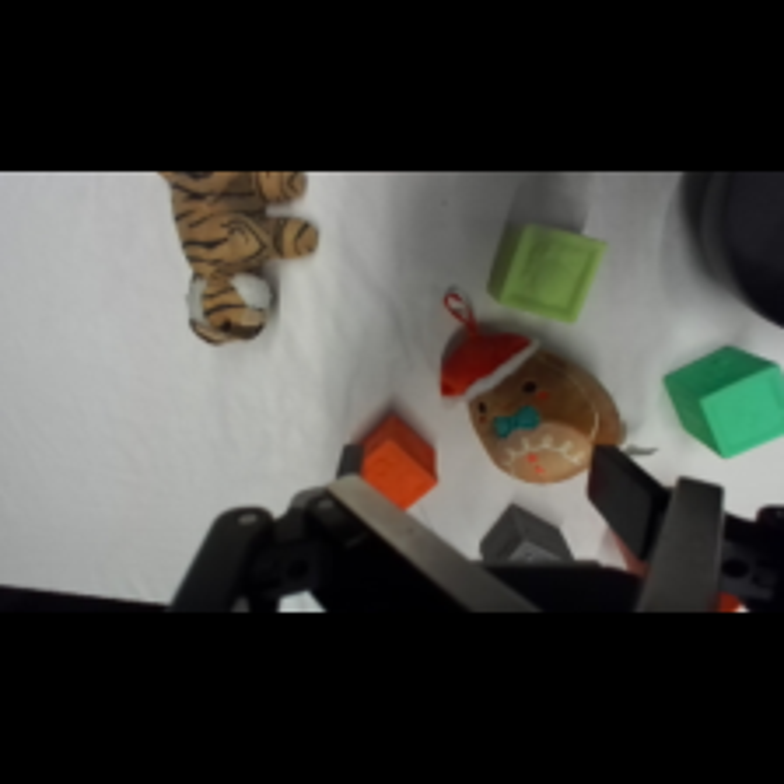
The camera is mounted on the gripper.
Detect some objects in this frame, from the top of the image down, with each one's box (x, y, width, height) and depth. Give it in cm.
1. tiger plush toy: [161, 172, 157, 174]; 26.7 cm
2. black bowl: [704, 172, 80, 154]; 30.7 cm
3. teal green block: [490, 224, 119, 98]; 28.2 cm
4. gingerbread plush toy: [441, 290, 182, 193]; 28.5 cm
5. teal green block: [665, 346, 119, 112]; 30.3 cm
6. orange block: [364, 416, 74, 95]; 33.7 cm
7. gray block: [480, 508, 94, 56]; 36.2 cm

